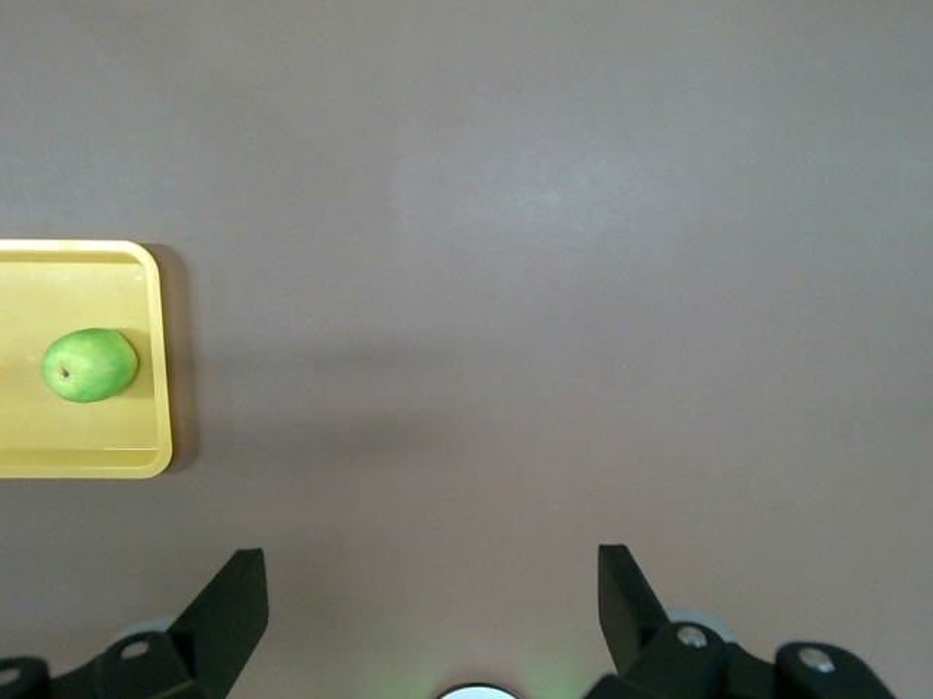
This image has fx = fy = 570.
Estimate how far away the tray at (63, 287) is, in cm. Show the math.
Physical size: about 26.2 cm
Edges: (86, 241), (86, 476)
Apparent size = 476 - 241 = 235 px
Distance = focal length * physical size / apparent size = 570 * 26.2 / 235 = 63.5 cm
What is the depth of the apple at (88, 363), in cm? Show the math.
Physical size: about 7.6 cm
Edges: (77, 330), (100, 400)
Apparent size = sqrt((100 - 77)^2 + (400 - 330)^2) = 74 px
Distance = focal length * physical size / apparent size = 570 * 7.6 / 74 = 58.5 cm
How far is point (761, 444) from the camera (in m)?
0.66
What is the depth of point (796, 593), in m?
0.69
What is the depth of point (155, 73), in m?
0.59
